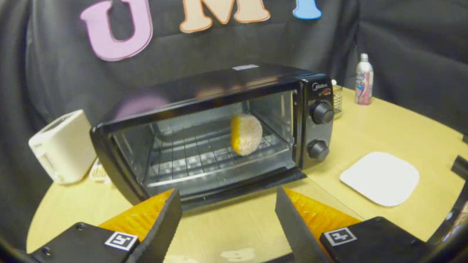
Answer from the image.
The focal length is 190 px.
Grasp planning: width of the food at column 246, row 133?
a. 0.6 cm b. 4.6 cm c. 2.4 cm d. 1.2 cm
b. 4.6 cm
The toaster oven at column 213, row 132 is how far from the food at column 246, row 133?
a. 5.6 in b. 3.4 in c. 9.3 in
a. 5.6 in
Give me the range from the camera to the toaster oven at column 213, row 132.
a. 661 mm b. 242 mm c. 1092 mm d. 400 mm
d. 400 mm
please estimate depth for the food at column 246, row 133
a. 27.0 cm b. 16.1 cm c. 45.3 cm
a. 27.0 cm
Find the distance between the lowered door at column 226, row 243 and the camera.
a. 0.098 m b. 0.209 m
b. 0.209 m
